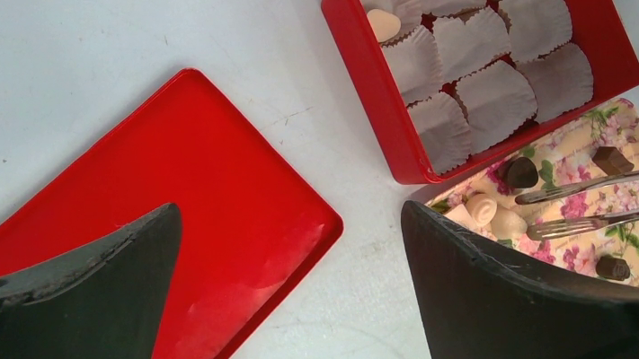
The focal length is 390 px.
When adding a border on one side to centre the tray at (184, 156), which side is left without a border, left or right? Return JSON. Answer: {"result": "right"}
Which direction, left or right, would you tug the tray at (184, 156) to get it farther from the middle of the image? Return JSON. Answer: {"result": "left"}
